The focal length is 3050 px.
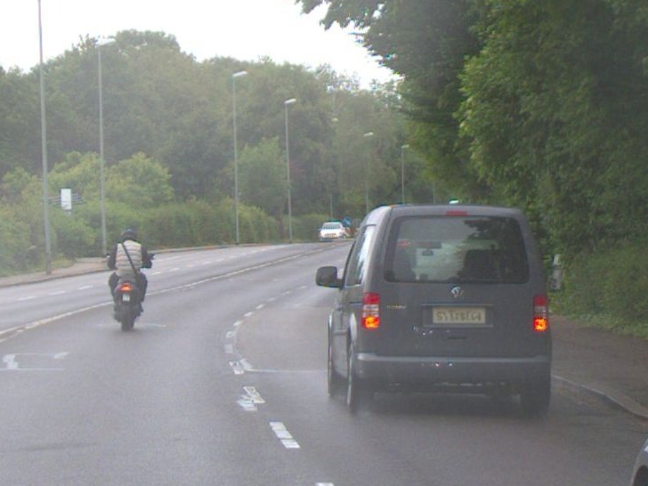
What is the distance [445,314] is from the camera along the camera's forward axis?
83.9 feet

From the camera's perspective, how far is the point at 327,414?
26.0 meters

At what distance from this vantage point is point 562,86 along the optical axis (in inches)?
1782

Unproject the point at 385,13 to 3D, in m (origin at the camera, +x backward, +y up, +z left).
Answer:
(-66.94, 4.98, -1.35)

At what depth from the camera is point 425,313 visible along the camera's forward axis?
2558cm

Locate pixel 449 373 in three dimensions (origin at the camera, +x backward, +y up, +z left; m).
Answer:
(-25.36, -1.07, -1.04)

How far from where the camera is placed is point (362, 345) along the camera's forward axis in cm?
2830

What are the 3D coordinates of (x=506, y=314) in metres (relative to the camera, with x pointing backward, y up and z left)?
(-25.40, -0.59, -1.50)

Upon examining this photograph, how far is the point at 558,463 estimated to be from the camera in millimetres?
21001

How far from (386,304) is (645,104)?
54.3ft

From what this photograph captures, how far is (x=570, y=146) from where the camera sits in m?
47.7

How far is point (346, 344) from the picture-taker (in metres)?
25.9

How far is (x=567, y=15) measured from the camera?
1596 inches
